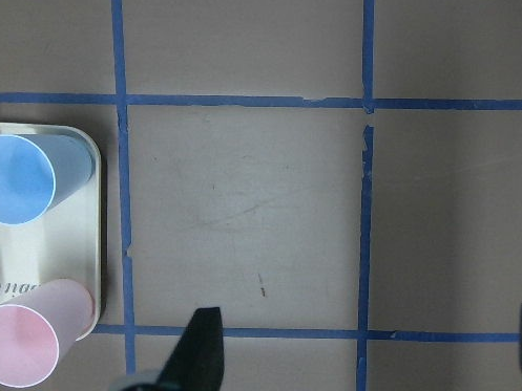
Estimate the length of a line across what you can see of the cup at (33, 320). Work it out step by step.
Real span ~ 7.2 cm
Edges: (21, 294), (55, 367)
Span in pixels = sqrt((55 - 21)**2 + (367 - 294)**2) = 81 px
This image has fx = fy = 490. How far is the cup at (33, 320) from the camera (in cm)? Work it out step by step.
Distance = focal length * real span / span in pixels = 490 * 7.2 / 81 = 43.6 cm
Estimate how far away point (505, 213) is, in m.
0.483
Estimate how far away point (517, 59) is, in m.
0.463
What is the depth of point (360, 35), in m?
0.462
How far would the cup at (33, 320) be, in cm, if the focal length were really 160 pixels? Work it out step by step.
Distance = focal length * real span / span in pixels = 160 * 7.2 / 81 = 14.2 cm
